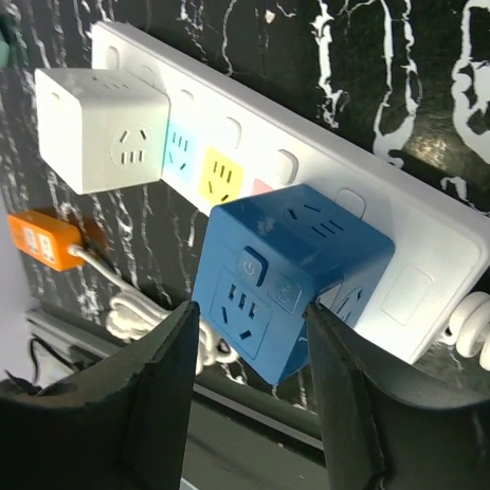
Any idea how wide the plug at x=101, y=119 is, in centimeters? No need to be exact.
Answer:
Approximately 8 centimeters.
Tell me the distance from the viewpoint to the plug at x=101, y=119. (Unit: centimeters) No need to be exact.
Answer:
Approximately 23 centimeters.
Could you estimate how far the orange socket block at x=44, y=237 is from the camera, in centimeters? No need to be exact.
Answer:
Approximately 49 centimeters.
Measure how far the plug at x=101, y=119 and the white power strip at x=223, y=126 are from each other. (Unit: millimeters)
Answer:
Approximately 69 millimeters.
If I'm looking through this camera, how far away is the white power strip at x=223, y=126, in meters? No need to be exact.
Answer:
Approximately 0.23 meters.
